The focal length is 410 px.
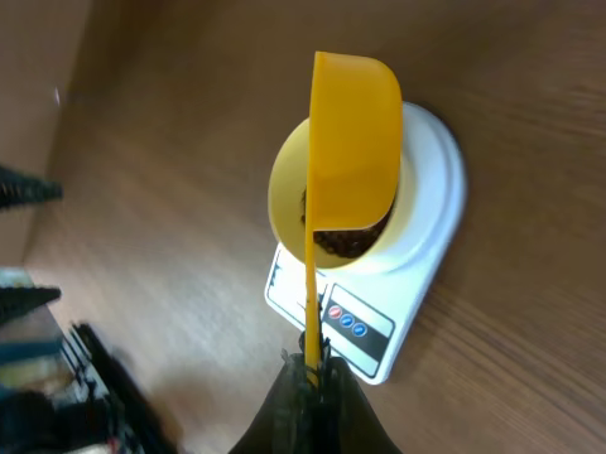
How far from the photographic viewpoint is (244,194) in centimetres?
48.5

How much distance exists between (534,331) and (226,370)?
1.088ft

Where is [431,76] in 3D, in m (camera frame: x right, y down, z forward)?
(0.110, -0.129, 0.345)

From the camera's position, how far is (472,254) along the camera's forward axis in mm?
307

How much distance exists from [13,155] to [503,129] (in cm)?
95.2

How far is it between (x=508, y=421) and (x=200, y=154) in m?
0.456

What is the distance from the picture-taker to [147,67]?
2.215 feet

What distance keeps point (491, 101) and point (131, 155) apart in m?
0.558

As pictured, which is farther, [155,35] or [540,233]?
[155,35]

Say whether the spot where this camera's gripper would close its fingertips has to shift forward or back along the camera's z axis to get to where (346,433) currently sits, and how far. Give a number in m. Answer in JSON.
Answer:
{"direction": "back", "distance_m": 0.035}

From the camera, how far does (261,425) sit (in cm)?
6.3

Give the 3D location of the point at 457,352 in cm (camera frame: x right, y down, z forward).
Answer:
(11.8, 9.6, 30.7)

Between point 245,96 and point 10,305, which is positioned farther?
point 245,96

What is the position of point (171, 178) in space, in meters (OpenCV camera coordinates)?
(-0.187, -0.069, 0.592)

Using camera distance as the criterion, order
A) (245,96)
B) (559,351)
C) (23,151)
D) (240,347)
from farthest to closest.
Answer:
(23,151), (245,96), (240,347), (559,351)

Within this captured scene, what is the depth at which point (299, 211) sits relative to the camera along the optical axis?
348mm

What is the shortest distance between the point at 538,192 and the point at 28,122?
3.137ft

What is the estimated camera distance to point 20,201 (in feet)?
1.131

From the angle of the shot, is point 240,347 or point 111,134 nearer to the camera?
point 240,347

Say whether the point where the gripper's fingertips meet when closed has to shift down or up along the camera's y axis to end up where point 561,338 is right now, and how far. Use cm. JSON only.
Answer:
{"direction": "down", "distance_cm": 4.0}

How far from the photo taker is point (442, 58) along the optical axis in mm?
340

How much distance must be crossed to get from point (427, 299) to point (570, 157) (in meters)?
0.146

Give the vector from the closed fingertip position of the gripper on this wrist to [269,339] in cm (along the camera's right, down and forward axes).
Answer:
(-3.9, 8.5, 34.0)

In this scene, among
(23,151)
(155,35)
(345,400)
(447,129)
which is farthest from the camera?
(23,151)

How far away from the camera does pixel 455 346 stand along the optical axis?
309 mm

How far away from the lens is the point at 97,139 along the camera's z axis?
763 millimetres

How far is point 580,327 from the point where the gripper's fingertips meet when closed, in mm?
242
